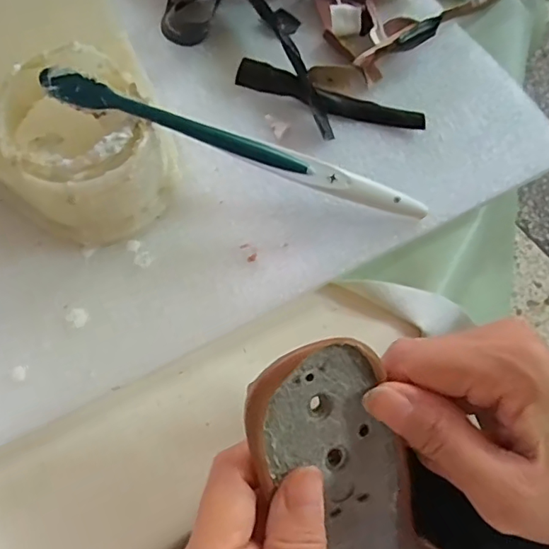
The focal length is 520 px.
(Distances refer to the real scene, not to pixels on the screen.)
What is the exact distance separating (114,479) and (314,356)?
0.11 metres

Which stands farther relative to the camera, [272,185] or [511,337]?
[272,185]

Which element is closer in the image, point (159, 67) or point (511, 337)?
point (511, 337)

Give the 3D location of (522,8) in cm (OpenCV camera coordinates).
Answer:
(16.8, -18.0, 35.1)

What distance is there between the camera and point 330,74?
299 mm

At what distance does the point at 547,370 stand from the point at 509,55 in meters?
0.25

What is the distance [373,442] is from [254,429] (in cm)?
4.8

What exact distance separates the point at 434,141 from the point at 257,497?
0.21 meters

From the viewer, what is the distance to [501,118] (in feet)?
0.97

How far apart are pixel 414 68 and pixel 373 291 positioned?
14.7cm

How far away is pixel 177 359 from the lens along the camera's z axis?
0.24 m

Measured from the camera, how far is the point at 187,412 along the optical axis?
234mm

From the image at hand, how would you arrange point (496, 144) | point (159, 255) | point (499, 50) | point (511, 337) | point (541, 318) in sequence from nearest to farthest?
point (511, 337)
point (159, 255)
point (496, 144)
point (499, 50)
point (541, 318)

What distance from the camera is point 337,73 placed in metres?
0.30

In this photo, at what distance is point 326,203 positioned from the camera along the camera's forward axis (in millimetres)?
269

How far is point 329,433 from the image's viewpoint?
0.18m

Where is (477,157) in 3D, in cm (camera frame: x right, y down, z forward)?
(11.2, -6.5, 28.6)

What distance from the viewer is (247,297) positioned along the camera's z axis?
0.819 feet

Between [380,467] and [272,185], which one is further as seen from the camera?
[272,185]

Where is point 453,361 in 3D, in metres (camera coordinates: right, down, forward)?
(0.061, 0.029, 0.176)

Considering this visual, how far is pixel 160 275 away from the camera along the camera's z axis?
25.1cm

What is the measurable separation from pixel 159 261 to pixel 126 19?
170mm

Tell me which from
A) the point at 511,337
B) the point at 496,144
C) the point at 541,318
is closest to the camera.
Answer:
the point at 511,337
